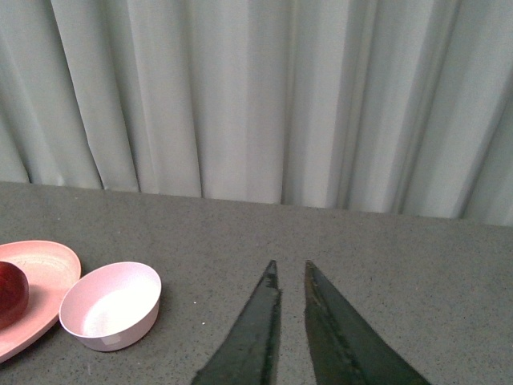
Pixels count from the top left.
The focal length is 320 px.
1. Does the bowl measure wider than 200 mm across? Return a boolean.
False
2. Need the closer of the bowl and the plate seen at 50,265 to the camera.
the bowl
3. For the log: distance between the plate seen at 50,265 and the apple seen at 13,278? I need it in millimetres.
Estimated: 101 mm.
